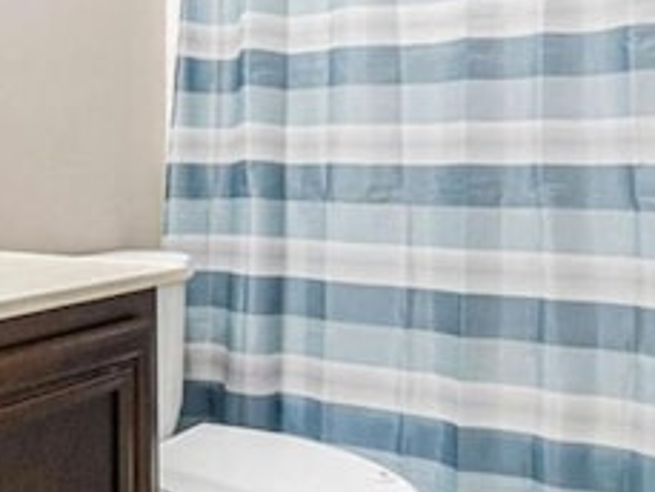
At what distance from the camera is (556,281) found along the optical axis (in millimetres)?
1699

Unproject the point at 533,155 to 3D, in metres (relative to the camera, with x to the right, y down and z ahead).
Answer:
(0.37, -0.17, 1.69)

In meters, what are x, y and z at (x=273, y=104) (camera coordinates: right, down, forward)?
(-0.12, -0.30, 1.89)

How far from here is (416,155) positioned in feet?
5.82

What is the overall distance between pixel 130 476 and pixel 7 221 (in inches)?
25.4

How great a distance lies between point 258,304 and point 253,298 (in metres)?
0.02

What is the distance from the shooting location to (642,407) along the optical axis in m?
1.65

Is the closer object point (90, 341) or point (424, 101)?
point (90, 341)

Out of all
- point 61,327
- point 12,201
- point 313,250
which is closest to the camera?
point 61,327

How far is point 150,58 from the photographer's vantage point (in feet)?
6.24

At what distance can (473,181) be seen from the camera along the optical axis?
1738 mm

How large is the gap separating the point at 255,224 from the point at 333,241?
0.57 ft

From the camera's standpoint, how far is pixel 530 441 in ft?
5.71

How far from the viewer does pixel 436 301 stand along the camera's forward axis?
70.0 inches

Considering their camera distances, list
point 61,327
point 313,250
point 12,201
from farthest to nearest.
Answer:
point 313,250
point 12,201
point 61,327

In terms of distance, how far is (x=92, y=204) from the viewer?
1.75 metres

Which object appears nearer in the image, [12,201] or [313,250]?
[12,201]

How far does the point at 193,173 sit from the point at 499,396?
78 centimetres

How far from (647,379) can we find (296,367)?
2.20 ft

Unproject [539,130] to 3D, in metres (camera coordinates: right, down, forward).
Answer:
(0.38, -0.21, 1.69)

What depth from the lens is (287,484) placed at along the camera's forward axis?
56.3 inches

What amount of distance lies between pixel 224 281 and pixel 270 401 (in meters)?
0.28
